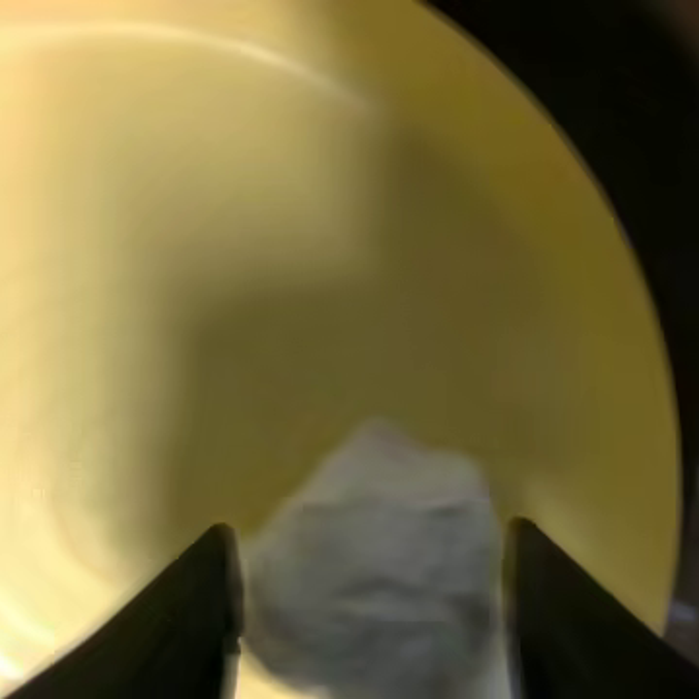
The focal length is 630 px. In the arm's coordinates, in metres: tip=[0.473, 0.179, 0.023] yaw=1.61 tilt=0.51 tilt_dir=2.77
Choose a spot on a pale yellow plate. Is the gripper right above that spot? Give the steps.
Pale yellow plate: at (167, 233)
Spot straight below the gripper: (358, 578)
Offset right in the picture ≈ -0.031 m
Offset up in the picture ≈ 0.055 m
Picture right, in the arm's axes = (cos(yaw), sin(yaw)) = (cos(1.61), sin(1.61)) = (-0.039, 0.999)
Picture up, in the arm's axes = (-sin(yaw), cos(yaw)) = (-0.999, -0.039)
Move = offset right × picture right + offset up × picture up = -0.031 × (-0.039, 0.999) + 0.055 × (-0.999, -0.039) = (-0.054, -0.033) m
Target = tip + move = (0.473, 0.179) + (-0.054, -0.033) = (0.419, 0.146) m
Length of the move = √((-0.054)² + (-0.033)²) = 0.063 m
Lined up (within 0.02 m)? 0.063 ≥ 0.02, so no
